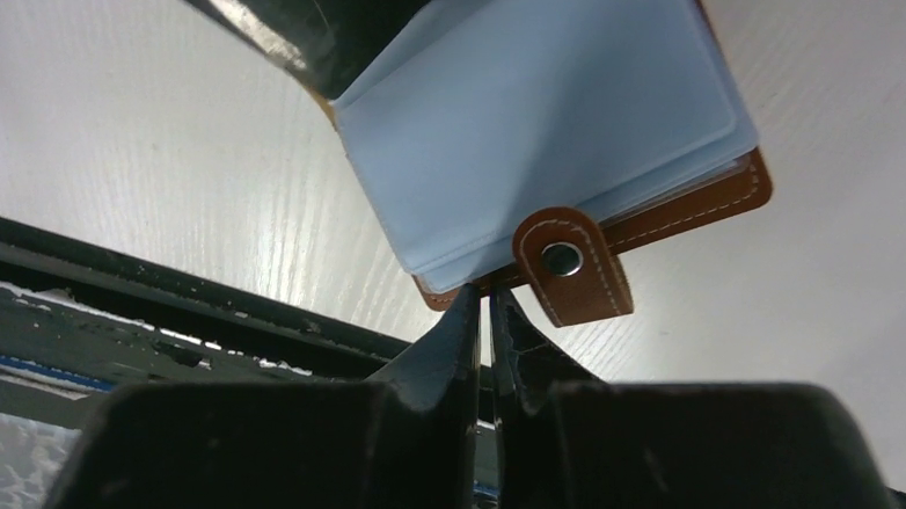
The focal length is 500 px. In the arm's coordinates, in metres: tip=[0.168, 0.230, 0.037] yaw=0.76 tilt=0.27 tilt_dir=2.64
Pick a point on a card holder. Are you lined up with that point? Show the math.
Card holder: pixel (557, 108)
Spot straight below the gripper: (492, 227)
Error right in the image: about 0.017 m
Error up in the image: about 0.057 m
Image right, in the arm's axes = (cos(yaw), sin(yaw)) = (cos(0.76), sin(0.76)) = (0.725, 0.689)
Image up, in the arm's axes = (-sin(yaw), cos(yaw)) = (-0.689, 0.725)
Move = error right * image right + error up * image up = 0.017 * (0.725, 0.689) + 0.057 * (-0.689, 0.725) = (-0.027, 0.053) m
Target = tip + move = (0.168, 0.230) + (-0.027, 0.053) = (0.141, 0.283) m
Distance to move = sqrt((-0.027)^2 + 0.053^2) = 0.059 m
Lined up (within 0.02 m)? 0.059 >= 0.02, so no
